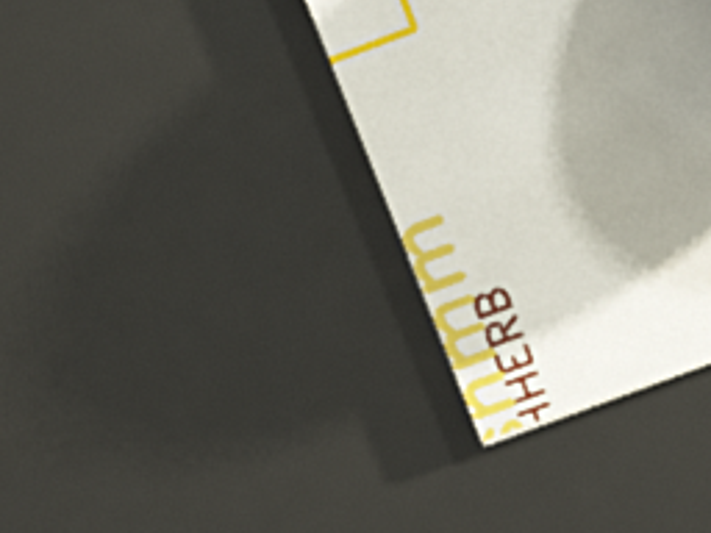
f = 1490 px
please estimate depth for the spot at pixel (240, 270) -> Around 11 inches
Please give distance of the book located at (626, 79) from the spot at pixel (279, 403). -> Around 3 inches
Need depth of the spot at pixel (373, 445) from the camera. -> Around 11 inches
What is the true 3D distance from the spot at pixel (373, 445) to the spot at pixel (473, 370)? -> Around 1 inch
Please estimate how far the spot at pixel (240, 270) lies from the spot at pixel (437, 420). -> Around 2 inches
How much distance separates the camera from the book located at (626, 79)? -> Around 10 inches
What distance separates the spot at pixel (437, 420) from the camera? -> Around 11 inches
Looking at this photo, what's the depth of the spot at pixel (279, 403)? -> Around 11 inches
